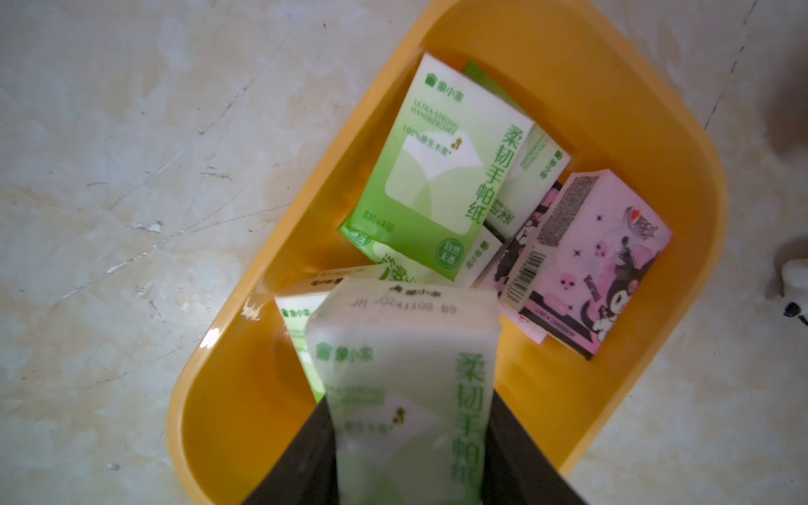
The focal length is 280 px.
farther from camera (the green-and-white pocket tissue pack near [402, 342] vs the green pack near [458, 134]) = the green pack
the green pack near [458, 134] aperture needed = 5.2 cm
